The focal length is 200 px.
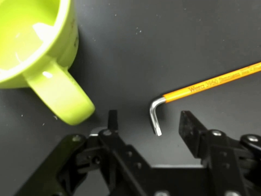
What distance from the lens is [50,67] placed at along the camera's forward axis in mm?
96

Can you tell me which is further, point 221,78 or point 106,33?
point 221,78

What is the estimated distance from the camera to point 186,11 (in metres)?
0.194

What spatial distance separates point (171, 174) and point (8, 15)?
0.170 metres

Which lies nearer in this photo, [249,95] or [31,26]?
[31,26]

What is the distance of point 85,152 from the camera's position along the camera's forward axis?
112 millimetres

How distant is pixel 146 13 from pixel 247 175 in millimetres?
148

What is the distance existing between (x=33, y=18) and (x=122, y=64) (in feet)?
0.281

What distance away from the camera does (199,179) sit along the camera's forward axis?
91mm

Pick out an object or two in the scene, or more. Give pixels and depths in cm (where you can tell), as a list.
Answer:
- wrench (222,79): 20.1 cm
- mug (62,54)

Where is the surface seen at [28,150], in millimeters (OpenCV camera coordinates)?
(-91, 47, 171)

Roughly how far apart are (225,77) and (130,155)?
0.148m

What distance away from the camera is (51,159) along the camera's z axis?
9.5 centimetres

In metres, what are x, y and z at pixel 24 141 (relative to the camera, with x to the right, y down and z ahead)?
(-0.094, 0.039, 0.170)

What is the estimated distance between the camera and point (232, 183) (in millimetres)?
78

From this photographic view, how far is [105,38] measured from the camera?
0.588 ft

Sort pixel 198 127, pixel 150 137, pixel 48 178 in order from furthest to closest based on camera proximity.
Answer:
pixel 150 137, pixel 198 127, pixel 48 178

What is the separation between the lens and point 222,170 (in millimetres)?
87
